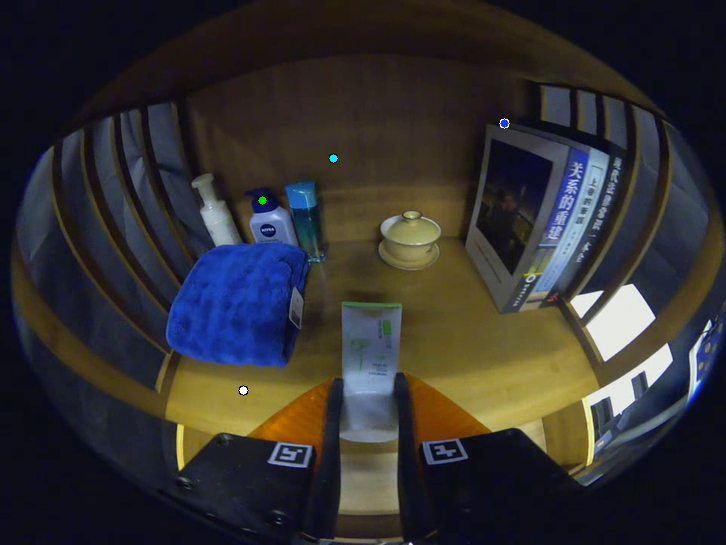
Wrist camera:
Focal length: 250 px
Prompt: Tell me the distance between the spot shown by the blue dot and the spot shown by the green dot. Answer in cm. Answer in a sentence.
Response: The distance from the spot shown by the blue dot to the spot shown by the green dot is 37.1 cm.

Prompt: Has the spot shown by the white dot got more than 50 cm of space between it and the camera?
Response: Nope

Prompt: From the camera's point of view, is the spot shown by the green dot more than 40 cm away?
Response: Nope

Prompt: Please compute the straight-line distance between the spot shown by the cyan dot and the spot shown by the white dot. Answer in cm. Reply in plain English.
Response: Straight-line distance, the spot shown by the cyan dot to the spot shown by the white dot: 38.3 cm.

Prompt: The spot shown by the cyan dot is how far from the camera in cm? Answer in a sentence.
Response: The spot shown by the cyan dot sits 33.9 cm from the camera.

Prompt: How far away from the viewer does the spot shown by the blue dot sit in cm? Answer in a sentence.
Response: The depth at the spot shown by the blue dot is 24.0 cm.

